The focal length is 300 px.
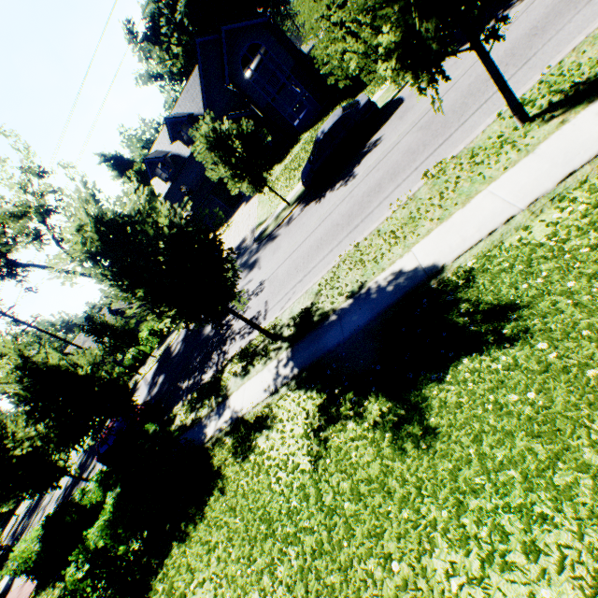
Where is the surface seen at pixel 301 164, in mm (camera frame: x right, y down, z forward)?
(170, -9768, 21781)

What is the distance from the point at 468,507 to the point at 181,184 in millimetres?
37847

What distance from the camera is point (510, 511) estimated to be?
2.78 m

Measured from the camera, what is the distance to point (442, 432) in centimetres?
374

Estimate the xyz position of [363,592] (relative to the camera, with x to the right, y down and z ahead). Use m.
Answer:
(0.73, 3.29, 3.35)

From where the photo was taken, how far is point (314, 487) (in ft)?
15.9

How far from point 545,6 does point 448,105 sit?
2986mm

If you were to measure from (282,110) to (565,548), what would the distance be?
180 feet

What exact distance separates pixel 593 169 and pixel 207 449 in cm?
1062

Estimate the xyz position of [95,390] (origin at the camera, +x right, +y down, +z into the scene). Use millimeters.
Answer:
(-7631, 3421, 11227)

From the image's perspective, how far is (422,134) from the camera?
376 inches

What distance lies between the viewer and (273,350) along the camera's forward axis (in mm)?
9156

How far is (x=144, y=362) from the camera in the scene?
1185 inches

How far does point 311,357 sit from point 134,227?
5.67 m

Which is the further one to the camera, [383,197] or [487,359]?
[383,197]

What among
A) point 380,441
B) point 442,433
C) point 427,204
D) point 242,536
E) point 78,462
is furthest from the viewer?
point 78,462

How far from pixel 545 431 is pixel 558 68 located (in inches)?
286

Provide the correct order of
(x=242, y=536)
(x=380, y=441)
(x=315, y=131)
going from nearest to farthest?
(x=380, y=441) < (x=242, y=536) < (x=315, y=131)

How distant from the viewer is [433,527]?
10.3 ft

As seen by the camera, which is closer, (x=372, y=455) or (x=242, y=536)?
(x=372, y=455)

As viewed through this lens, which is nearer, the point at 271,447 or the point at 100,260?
the point at 271,447

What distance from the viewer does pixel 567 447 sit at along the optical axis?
2764 millimetres

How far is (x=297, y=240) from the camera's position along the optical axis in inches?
533
